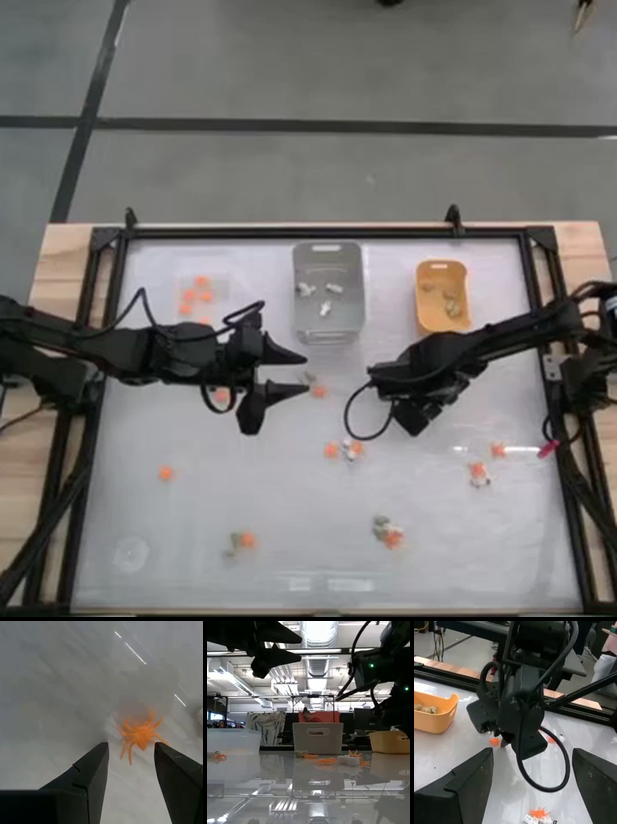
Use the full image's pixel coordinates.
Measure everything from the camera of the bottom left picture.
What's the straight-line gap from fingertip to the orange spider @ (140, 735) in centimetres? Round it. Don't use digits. One centimetre
